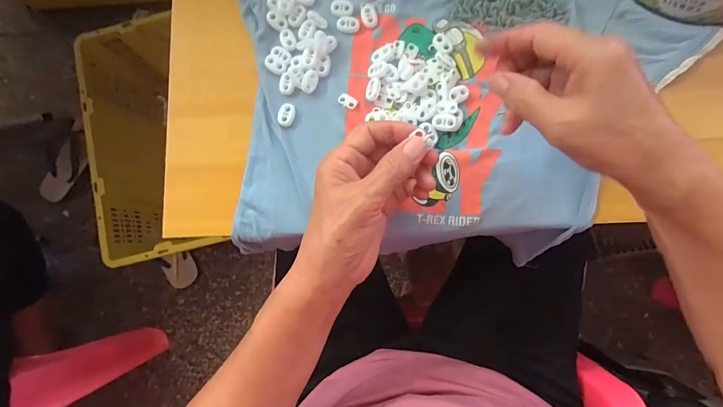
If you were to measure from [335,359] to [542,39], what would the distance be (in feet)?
1.42

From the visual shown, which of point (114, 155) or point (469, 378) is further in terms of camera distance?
point (114, 155)

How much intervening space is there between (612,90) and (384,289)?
384mm

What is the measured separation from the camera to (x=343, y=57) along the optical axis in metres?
0.34

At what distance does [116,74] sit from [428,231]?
30.68 inches

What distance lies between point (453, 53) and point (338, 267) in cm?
23.7

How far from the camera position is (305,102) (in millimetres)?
337

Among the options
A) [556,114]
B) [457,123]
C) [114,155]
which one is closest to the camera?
[556,114]

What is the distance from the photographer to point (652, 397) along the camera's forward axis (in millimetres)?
502

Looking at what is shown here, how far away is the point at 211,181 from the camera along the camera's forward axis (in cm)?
39.0

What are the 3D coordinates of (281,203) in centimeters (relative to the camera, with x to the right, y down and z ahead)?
(-7.7, 0.0, 32.7)

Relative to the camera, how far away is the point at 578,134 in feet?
0.71

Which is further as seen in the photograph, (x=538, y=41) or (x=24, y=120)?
(x=24, y=120)

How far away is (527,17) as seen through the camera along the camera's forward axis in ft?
1.09

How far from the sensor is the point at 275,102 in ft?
1.09

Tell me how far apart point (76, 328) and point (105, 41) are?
68.5cm

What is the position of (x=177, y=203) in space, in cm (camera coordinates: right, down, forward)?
(-18.7, 0.0, 34.8)

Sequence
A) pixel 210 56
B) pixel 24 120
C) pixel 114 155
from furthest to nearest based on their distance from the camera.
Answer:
pixel 24 120 > pixel 114 155 > pixel 210 56

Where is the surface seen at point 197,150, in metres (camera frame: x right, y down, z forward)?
(-0.180, -0.058, 0.376)

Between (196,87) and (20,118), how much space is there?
3.171 feet

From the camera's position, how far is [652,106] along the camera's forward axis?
0.20 metres

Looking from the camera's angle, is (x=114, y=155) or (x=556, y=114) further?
(x=114, y=155)

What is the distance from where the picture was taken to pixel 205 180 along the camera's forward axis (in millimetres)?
383
